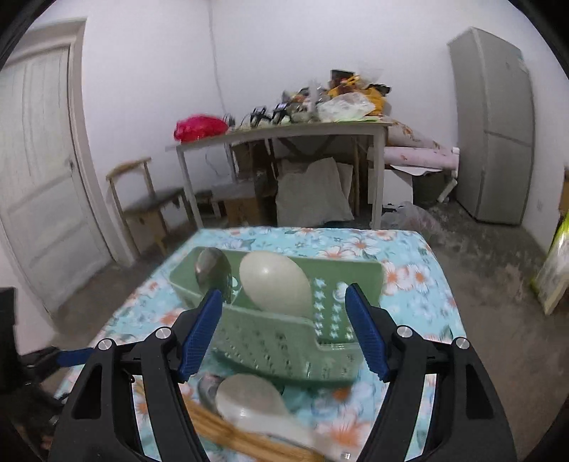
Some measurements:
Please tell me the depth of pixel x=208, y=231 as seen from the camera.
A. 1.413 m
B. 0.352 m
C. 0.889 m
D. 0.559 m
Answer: D
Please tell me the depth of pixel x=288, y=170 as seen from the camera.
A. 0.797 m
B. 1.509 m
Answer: B
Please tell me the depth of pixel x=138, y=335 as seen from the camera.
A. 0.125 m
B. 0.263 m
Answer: B
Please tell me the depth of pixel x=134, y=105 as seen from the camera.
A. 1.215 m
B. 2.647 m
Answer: A
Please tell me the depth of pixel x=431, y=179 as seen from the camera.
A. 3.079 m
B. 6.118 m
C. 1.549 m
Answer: C
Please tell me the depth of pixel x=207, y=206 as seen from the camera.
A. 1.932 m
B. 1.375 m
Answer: A
